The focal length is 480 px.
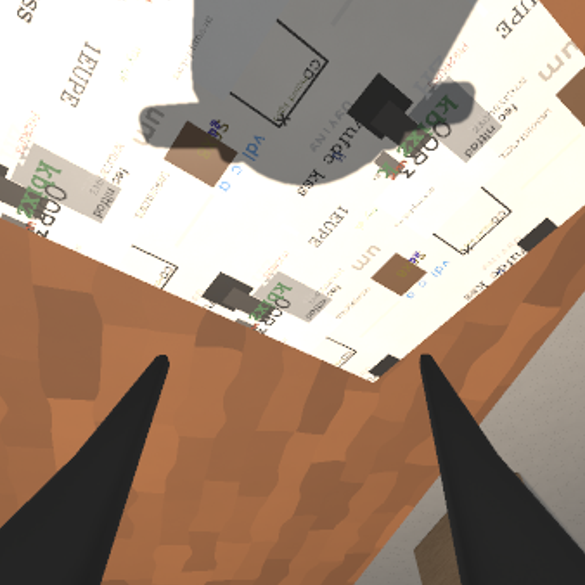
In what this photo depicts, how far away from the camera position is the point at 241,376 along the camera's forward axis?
0.313 metres

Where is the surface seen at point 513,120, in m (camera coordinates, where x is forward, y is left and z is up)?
(0.211, -0.101, 0.079)

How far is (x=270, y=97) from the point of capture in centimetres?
19.8

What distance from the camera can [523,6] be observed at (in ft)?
0.593

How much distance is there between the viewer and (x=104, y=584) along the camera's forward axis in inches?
19.82

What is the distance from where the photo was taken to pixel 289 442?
0.366 metres

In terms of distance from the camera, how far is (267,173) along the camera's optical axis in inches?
8.69

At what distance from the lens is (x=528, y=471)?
198.5cm

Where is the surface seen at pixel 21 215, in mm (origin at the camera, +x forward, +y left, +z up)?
(226, 124, 36)

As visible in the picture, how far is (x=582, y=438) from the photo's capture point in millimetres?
1849

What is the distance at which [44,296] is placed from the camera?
0.258 metres

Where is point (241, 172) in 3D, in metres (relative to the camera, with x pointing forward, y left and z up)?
(0.219, 0.023, 0.055)
